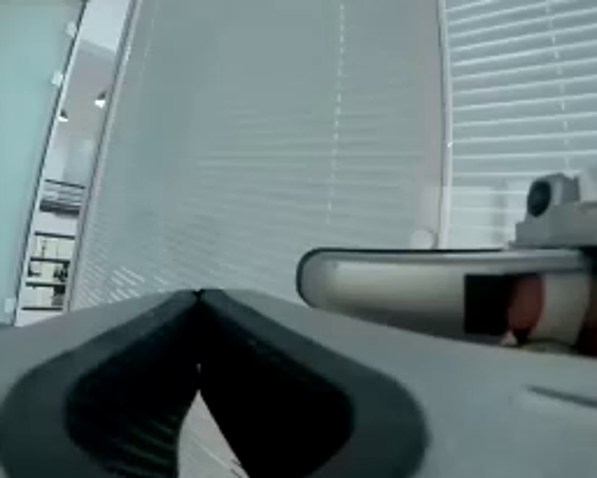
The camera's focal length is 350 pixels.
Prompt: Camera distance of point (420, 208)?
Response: 20.2 inches.

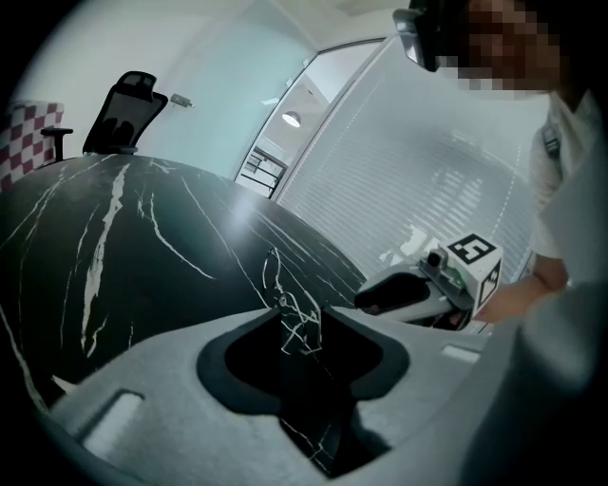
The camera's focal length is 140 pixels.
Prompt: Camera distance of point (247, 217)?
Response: 12.5 inches.

